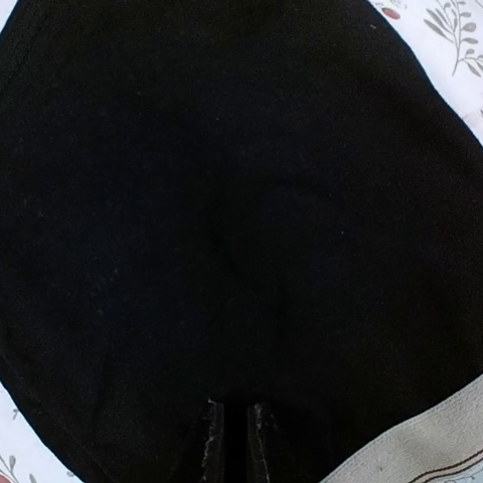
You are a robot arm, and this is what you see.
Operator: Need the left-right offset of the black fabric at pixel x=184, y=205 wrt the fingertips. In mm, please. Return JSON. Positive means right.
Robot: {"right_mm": -14}
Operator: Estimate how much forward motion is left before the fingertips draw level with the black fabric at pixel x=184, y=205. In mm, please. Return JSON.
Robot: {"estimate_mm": 30}
